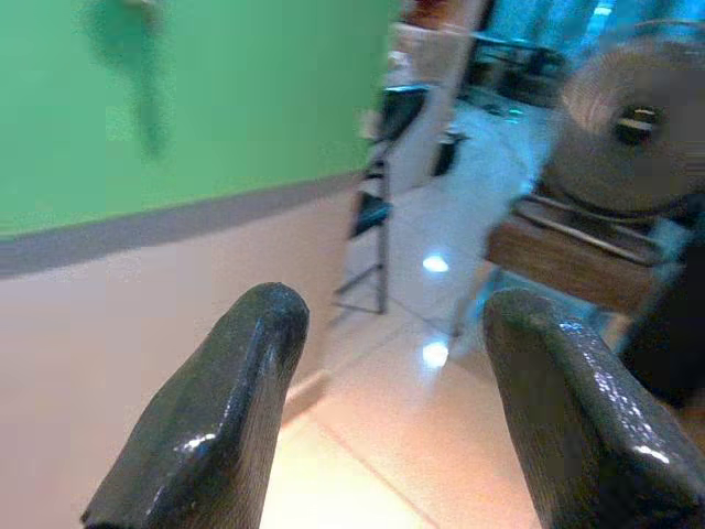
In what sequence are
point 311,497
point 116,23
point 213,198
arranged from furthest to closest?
point 311,497 > point 213,198 > point 116,23

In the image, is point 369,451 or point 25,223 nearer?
point 25,223

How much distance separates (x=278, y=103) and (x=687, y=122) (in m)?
0.920

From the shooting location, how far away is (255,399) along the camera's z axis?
6.6cm

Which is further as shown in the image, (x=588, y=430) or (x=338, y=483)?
(x=338, y=483)

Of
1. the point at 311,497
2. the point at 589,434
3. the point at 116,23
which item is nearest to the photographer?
the point at 589,434

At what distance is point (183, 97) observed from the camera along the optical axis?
1.501ft

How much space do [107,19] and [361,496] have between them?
86.1 centimetres

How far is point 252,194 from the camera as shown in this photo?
24.30 inches

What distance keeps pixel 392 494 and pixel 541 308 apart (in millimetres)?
922

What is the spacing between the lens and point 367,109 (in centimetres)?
71.2

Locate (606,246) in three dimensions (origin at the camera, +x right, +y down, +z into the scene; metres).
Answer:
(0.596, -0.049, 1.060)

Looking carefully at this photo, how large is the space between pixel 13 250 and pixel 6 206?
2.03 inches

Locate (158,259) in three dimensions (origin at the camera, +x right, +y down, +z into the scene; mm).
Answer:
(-244, -9, 547)

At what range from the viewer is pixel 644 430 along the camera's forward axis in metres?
0.058

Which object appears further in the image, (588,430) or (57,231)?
(57,231)

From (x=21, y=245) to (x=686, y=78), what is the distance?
1219 mm

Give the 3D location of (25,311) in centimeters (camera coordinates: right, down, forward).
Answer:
(-33.8, 4.5, 45.3)

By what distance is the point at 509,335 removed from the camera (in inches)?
3.50

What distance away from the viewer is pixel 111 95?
40.6cm

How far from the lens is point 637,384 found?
2.58 inches

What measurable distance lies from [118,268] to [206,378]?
0.511 m

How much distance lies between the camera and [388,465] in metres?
0.930
